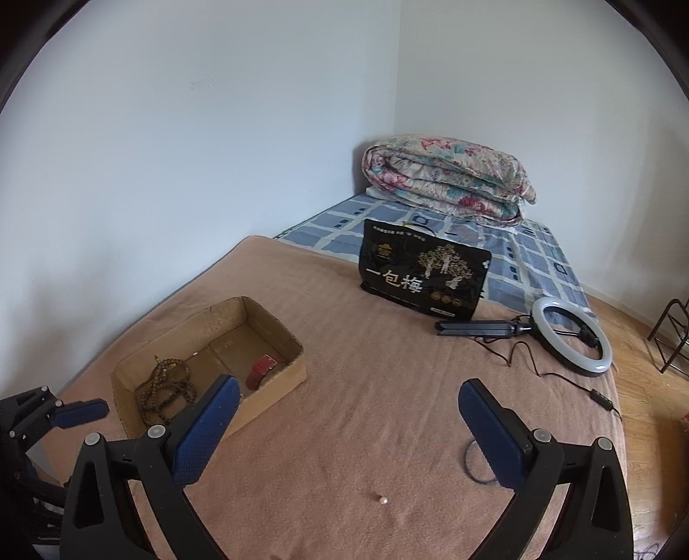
depth to the blanket seen at (345,353) (centimeters): 40.7
the point at (308,384) z-depth (centimeters): 35.9
farther target (the point at (413,92), the point at (518,203)): point at (413,92)
front-most of the point at (194,487), the point at (396,330): point at (194,487)
the point at (241,163) depth value (centimeters): 56.1
3D dist the point at (518,203) to the blanket seen at (345,353) (centimeters): 94.9
the point at (221,138) camera range (centimeters): 47.4
